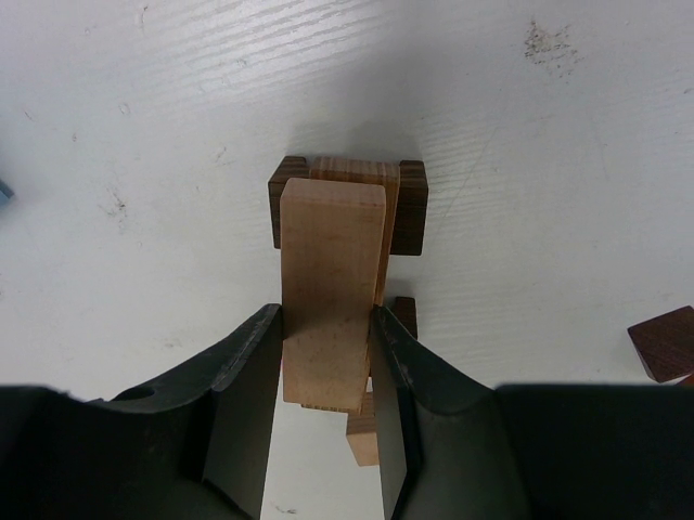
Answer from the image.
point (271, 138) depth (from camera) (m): 0.179
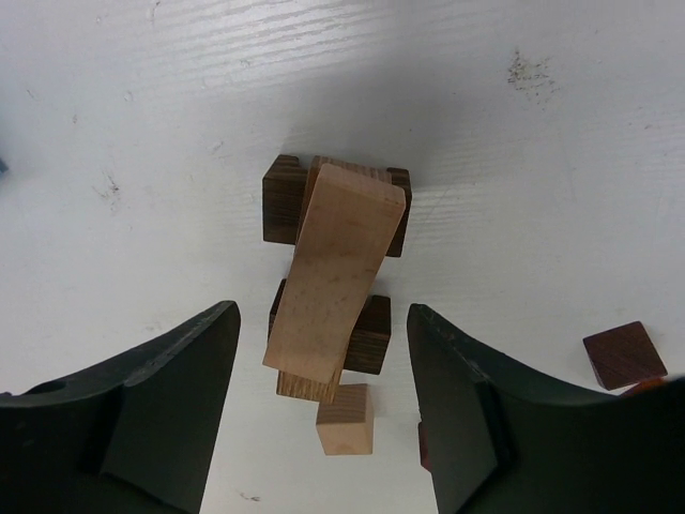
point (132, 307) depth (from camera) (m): 0.247
